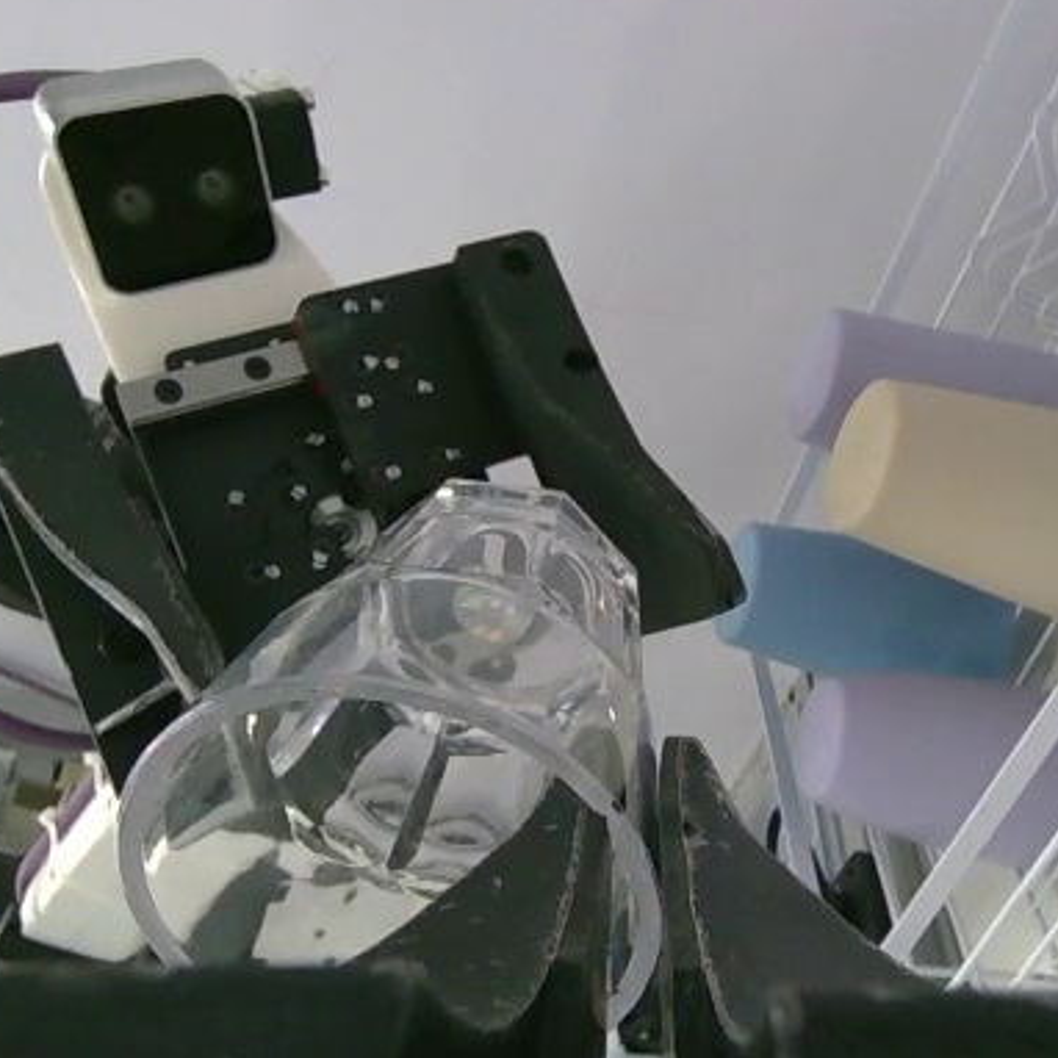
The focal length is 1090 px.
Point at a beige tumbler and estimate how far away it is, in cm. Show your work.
Position in the image: (1028, 502)
Opposite edges: (964, 579), (1034, 407)
Size in pixels = sqrt((1034 - 964)^2 + (579 - 407)^2) = 186 px
Physical size: about 6.9 cm
Depth = focal length * physical size / size in pixels = 1090 * 6.9 / 186 = 40.4 cm
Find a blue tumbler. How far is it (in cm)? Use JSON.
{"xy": [837, 607], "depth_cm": 50.1}
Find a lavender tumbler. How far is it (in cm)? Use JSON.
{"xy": [854, 350], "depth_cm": 46.3}
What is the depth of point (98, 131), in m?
0.227
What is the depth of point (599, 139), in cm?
60.8
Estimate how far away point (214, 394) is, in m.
0.243
